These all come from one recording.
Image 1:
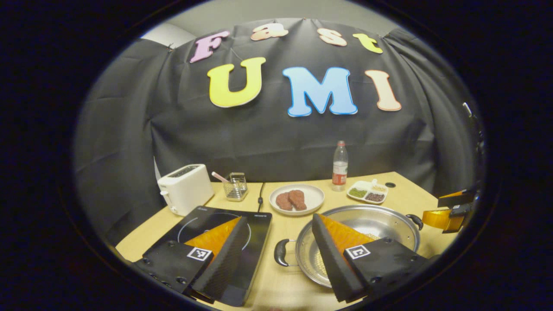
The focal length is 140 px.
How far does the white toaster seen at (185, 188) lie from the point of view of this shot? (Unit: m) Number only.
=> 0.432
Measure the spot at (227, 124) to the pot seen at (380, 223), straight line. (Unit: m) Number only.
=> 0.785
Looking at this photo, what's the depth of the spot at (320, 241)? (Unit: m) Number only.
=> 0.100
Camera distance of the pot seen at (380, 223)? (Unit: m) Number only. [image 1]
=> 0.256
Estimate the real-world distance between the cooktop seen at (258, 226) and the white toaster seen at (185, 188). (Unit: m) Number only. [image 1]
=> 0.325
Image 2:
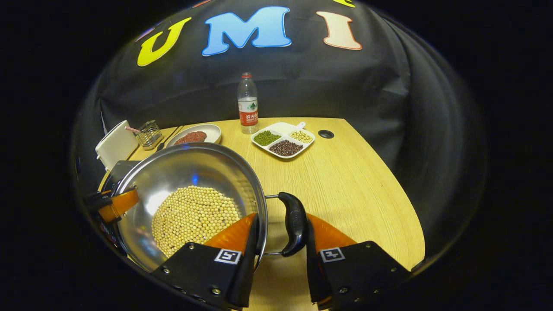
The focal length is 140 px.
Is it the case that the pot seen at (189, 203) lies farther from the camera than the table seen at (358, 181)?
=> no
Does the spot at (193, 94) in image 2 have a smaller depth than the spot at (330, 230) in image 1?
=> no
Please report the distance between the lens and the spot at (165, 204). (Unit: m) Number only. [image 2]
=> 0.176
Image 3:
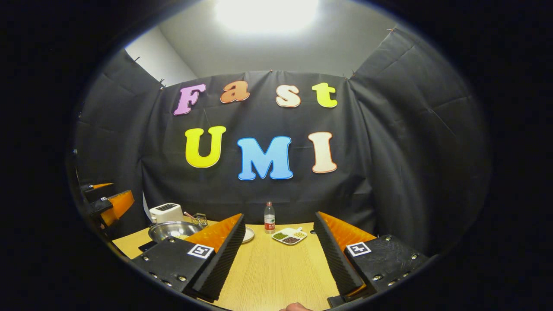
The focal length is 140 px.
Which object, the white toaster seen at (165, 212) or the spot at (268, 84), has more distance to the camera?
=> spot at (268, 84)
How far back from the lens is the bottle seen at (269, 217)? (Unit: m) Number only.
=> 0.690
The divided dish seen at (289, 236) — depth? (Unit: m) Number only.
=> 0.622
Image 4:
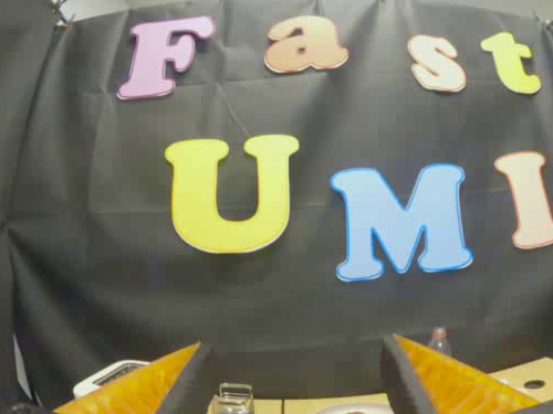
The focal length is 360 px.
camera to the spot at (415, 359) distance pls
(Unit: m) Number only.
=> 0.125
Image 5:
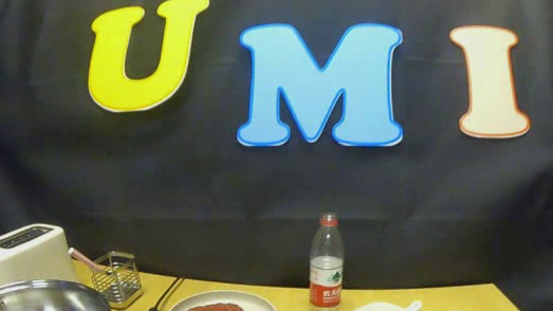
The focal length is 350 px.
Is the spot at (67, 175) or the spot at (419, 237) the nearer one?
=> spot at (419, 237)
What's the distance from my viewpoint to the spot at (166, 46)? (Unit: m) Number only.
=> 0.738
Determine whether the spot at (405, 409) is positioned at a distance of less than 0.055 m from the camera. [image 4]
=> no
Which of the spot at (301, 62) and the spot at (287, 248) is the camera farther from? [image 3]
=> spot at (301, 62)
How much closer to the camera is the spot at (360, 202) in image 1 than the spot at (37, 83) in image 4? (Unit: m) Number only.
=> 0.539
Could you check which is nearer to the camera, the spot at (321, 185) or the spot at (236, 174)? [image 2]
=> spot at (236, 174)
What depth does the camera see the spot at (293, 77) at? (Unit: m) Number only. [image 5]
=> 0.693
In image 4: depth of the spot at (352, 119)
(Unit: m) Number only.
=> 0.944
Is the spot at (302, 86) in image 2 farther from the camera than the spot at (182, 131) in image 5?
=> no
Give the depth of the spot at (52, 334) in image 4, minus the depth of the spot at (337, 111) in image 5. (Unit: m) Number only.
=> 0.141
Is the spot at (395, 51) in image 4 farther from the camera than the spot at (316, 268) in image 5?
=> yes
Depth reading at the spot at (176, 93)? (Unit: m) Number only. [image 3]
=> 0.930
